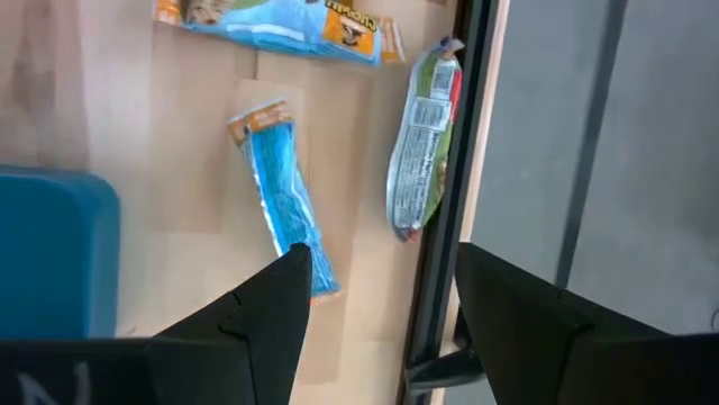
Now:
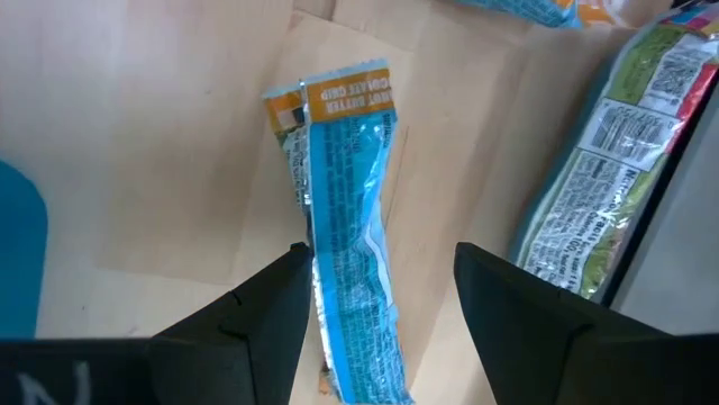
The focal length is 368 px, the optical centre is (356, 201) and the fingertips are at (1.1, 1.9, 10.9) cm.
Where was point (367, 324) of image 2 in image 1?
[300, 237]
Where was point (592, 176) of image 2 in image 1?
[417, 139]
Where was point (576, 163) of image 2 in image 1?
[408, 134]
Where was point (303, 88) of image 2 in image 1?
[246, 116]
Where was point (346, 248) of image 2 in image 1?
[279, 192]
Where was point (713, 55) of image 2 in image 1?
[455, 67]
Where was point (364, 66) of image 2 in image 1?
[273, 100]
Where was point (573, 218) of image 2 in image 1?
[413, 165]
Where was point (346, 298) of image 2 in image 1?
[285, 223]
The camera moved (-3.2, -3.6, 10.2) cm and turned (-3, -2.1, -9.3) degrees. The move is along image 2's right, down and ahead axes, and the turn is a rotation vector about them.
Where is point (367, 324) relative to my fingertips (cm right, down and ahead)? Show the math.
Match in image 1: (300, 237)
Lens distortion: small
Corrected for the turn = (300, 237) rotated by (3, 2.1, 9.3) degrees = (310, 209)
Disparity in y = 209 - 324 = -115 px
Pixels from centre = 209 - 201 = 8 px
Depth = (focal length * move down - pixels from centre * move ahead) / disparity = (368 * (-3.6) - 8 * 10.2) / (-115) = (-1324.8 - 81.6) / (-115) = -1406.4 / (-115) = 12.2 cm
Right of the camera = (x - centre x) * depth / focal length = (367 - 356) * 12.2 / 368 = 0.4 cm
Down from the camera = (y - centre y) * depth / focal length = (324 - 201) * 12.2 / 368 = 4.1 cm
Offset = (right, down, depth) - fingertips = (0.4, 4.1, 12.2) - (1.1, 1.9, 10.9) = (-0.7, 2.2, 1.3) cm
Between the fingers? no
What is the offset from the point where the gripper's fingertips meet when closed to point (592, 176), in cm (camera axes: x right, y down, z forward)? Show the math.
Match in image 1: (417, 139)
Lens distortion: small
Corrected for the turn = (417, 139) rotated by (3, 2.1, 9.3) degrees = (443, 131)
Disparity in x = 443 - 592 = -149 px
Pixels from centre = 443 - 356 = 87 px
Depth = (focal length * move right - pixels from centre * move ahead) / disparity = (368 * (-3.2) - 87 * 10.2) / (-149) = (-1177.6 - 887.4) / (-149) = -2065 / (-149) = 13.9 cm
Right of the camera = (x - centre x) * depth / focal length = (592 - 356) * 13.9 / 368 = 8.9 cm
Down from the camera = (y - centre y) * depth / focal length = (176 - 201) * 13.9 / 368 = -0.9 cm
Offset = (right, down, depth) - fingertips = (8.9, -0.9, 13.9) - (1.1, 1.9, 10.9) = (7.8, -2.8, 3.0) cm
Between the fingers? no
